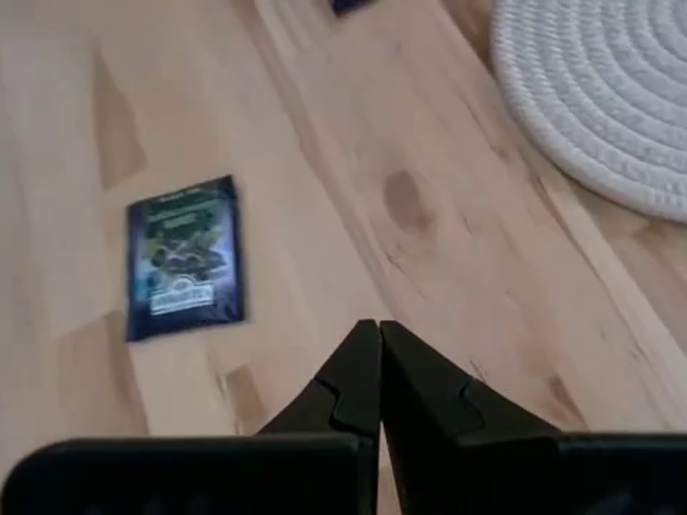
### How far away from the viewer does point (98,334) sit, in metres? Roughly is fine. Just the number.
0.23

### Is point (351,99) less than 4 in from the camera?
No.

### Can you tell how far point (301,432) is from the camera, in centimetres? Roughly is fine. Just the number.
6

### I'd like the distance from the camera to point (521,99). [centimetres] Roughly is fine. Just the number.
21

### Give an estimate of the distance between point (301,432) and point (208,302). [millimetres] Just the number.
173

